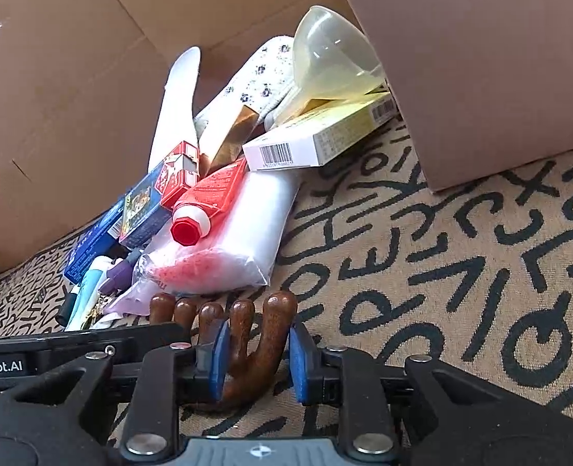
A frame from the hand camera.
Tell me how far into the scene the point at x=379, y=305 sits, measured from the camera. Measure in millimeters. Answer in a sentence. -> The camera is separated from the point at x=379, y=305 by 166 millimetres.
Which one is farther, camera-wise: the point at x=54, y=242 or the cardboard wall seen at x=44, y=60? Answer in a sentence. -> Of the point at x=54, y=242 and the cardboard wall seen at x=44, y=60, the camera is farther from the point at x=54, y=242.
Camera-to-point at x=207, y=369 range, in millimeters? Tell me briefly. -> The point at x=207, y=369 is at a depth of 100 millimetres.
checking depth order, the point at x=164, y=334 or the point at x=299, y=376 nearer the camera? Answer in a sentence. -> From the camera's viewpoint, the closer of the point at x=164, y=334 and the point at x=299, y=376 is the point at x=299, y=376.
